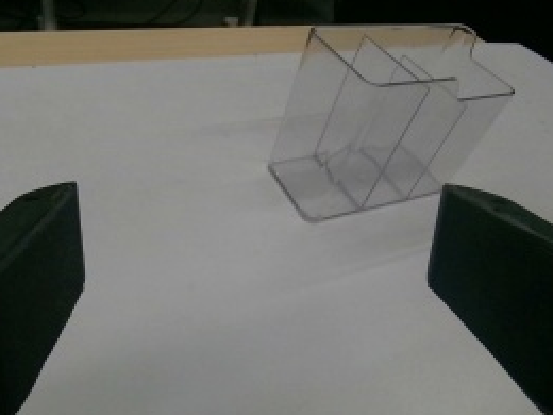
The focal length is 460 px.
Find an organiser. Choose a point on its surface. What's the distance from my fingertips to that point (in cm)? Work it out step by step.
Where the fingertips would meet: at (269, 214), depth ≈ 11.2 cm
Organiser: at (381, 120), depth ≈ 24.7 cm
Ahead = object depth - fingertip depth = 24.7 - 11.2 = 13.5 cm
Right of the fingertips ≈ 7.3 cm
Down from the fingertips ≈ -4.8 cm
Straight-line distance = √(ahead² + right² + down²) = √(13.5² + 7.3² + (-4.8)²) = 16.1 cm
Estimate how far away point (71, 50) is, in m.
0.432
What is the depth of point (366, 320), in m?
0.252
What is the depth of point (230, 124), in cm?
35.8
